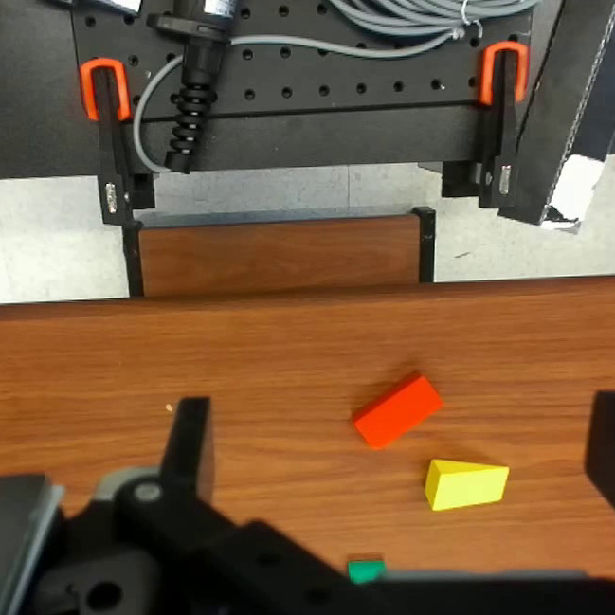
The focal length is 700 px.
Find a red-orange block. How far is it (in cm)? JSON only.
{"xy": [385, 420], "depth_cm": 50.3}
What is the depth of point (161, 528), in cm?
10.4
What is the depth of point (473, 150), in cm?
49.8
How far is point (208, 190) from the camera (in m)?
1.212
